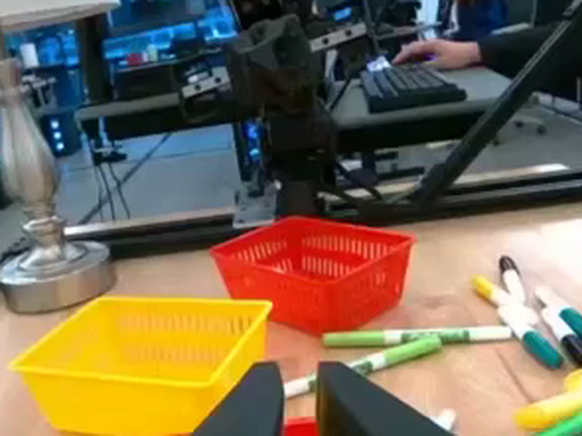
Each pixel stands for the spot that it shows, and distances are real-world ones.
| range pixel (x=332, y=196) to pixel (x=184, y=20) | 876 mm |
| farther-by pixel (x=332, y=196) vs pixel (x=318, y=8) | 169 mm |
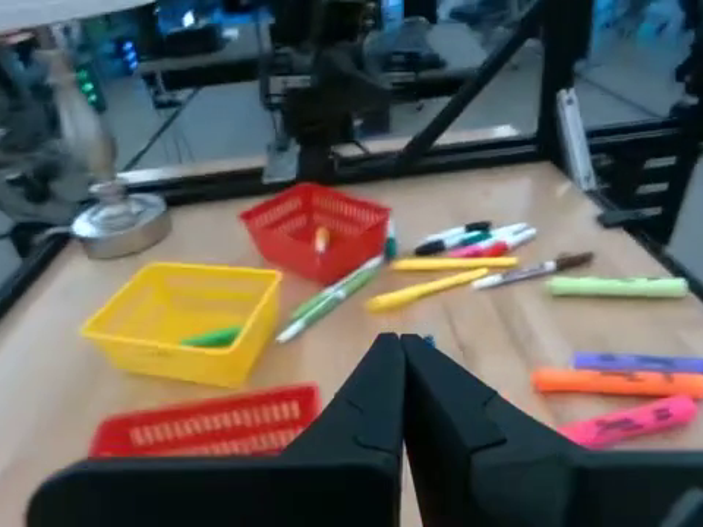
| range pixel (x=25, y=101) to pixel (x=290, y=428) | 4698 mm |
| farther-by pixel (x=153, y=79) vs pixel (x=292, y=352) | 654 mm |
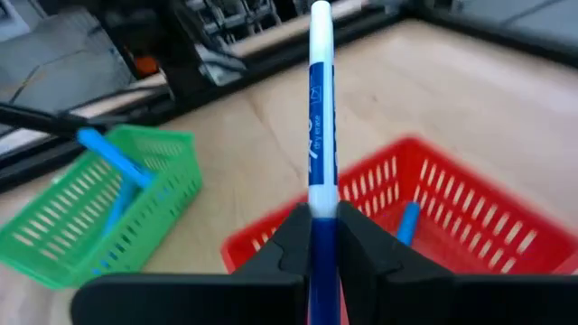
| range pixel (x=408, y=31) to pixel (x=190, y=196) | 383 mm |
